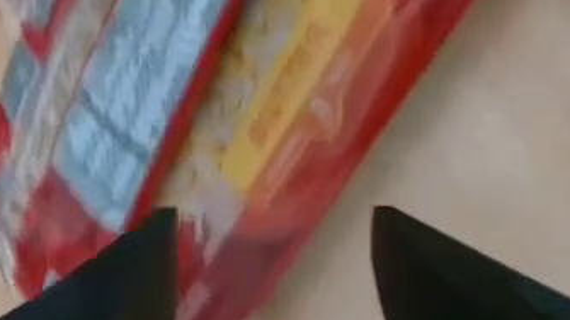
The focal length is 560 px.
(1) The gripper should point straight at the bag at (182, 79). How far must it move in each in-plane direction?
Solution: In the plane normal to the approach direction, the tool must move to align with the bag at (182, 79) by 0.023 m left and 0.017 m up.
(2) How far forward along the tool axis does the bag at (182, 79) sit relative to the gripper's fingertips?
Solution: In the gripper's forward direction, the gap from the tips to the bag at (182, 79) measures 0.050 m.
